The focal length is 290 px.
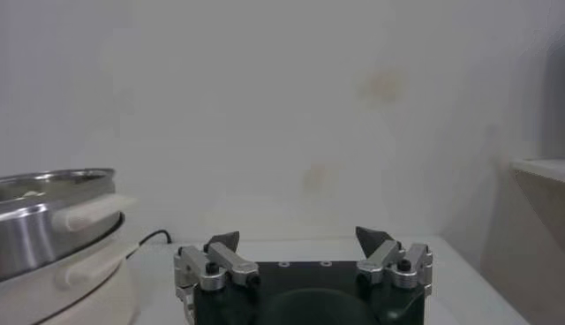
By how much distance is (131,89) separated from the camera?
2.031 feet

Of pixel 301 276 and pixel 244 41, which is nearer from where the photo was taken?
pixel 301 276

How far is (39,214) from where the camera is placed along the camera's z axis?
290mm

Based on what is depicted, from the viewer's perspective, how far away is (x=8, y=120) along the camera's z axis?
0.66m

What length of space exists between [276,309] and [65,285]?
11.91 inches

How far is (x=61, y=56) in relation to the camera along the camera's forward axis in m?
0.61

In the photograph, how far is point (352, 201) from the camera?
636mm

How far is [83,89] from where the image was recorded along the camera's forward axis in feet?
2.06

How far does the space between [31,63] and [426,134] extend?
0.86 meters

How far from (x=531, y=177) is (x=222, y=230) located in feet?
2.21

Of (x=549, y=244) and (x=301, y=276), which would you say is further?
(x=549, y=244)

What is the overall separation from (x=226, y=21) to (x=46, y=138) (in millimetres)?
496

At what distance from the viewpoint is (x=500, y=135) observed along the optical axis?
0.59m

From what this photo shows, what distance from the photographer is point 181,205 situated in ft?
2.19

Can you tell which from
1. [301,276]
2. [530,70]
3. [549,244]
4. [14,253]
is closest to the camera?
[301,276]

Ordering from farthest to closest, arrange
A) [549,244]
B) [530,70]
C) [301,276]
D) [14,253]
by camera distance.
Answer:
[549,244] → [530,70] → [14,253] → [301,276]

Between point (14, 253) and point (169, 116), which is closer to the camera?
point (14, 253)

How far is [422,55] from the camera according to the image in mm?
567

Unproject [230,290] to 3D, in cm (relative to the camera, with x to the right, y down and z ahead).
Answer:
(-2.6, 5.9, 14.1)

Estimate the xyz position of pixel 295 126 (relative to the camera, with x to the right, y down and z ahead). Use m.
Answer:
(0.022, -0.086, 0.612)

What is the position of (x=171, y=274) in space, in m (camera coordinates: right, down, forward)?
(-0.216, 0.203, 0.553)

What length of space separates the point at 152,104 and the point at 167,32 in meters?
0.15

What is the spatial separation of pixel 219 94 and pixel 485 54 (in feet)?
1.75
